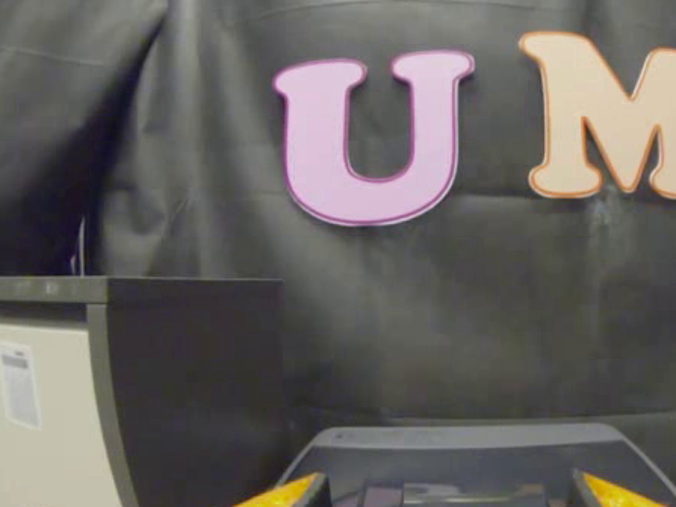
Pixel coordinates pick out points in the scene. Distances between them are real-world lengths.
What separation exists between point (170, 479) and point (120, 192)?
0.622m

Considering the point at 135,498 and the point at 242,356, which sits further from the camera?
the point at 242,356

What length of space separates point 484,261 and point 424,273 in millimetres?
82

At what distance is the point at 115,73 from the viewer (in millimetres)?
767

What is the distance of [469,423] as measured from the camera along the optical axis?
619mm

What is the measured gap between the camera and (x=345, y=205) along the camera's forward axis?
2.227 ft

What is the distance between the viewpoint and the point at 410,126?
66.1cm

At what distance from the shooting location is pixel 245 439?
0.414 metres

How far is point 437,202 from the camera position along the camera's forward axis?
0.645 meters

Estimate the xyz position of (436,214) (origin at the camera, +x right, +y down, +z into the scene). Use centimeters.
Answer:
(12.8, -6.1, 64.7)

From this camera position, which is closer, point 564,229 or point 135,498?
point 135,498

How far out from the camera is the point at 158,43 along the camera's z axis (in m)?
0.803

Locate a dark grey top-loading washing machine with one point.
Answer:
(454, 456)

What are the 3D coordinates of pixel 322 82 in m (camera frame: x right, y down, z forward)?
(-0.035, -0.291, 0.706)

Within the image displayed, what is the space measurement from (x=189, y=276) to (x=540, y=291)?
0.509 m

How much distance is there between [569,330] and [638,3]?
0.635 meters

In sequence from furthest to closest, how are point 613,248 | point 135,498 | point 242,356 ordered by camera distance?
point 613,248, point 242,356, point 135,498

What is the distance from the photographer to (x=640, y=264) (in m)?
0.573
